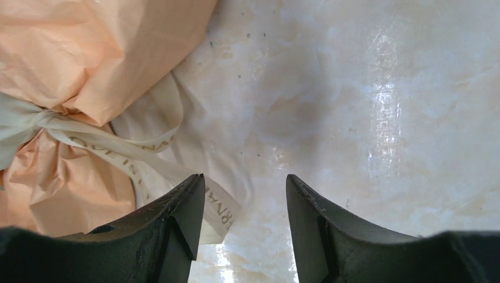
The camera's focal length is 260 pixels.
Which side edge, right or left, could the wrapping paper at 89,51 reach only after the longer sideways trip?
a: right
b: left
a
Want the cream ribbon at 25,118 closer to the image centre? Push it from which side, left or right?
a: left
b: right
a
